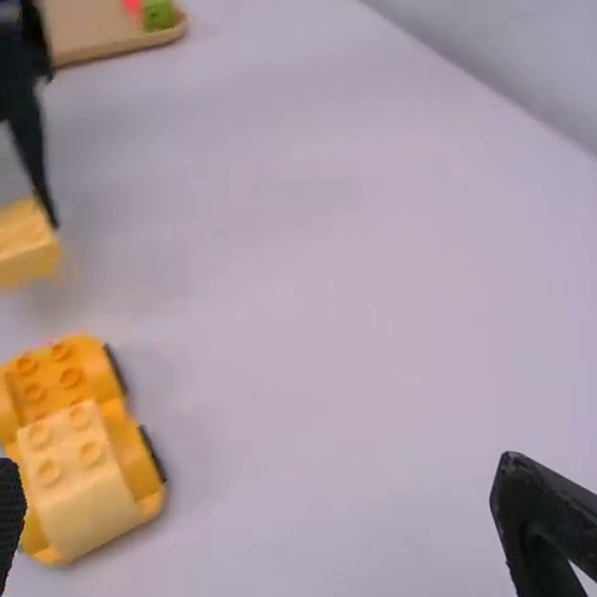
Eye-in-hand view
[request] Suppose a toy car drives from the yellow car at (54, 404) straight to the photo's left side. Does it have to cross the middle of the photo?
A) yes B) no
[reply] B) no
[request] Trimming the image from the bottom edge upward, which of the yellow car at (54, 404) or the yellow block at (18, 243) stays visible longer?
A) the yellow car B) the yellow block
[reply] B) the yellow block
